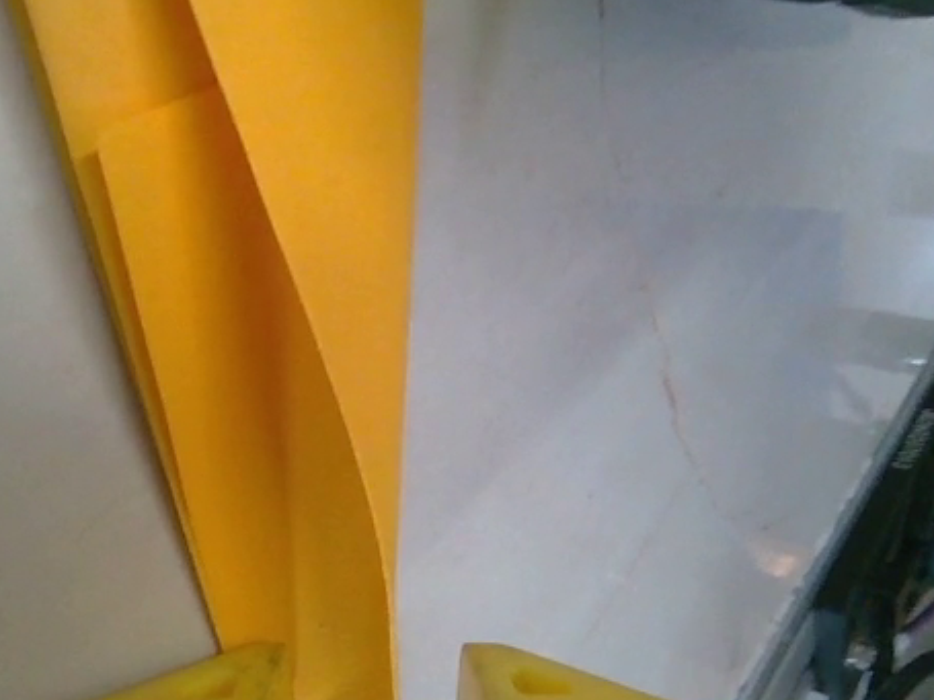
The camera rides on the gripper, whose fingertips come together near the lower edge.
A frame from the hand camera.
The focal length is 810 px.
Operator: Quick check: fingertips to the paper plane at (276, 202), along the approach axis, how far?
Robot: 0.7 cm.
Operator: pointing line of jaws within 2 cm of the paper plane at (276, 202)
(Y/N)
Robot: N.
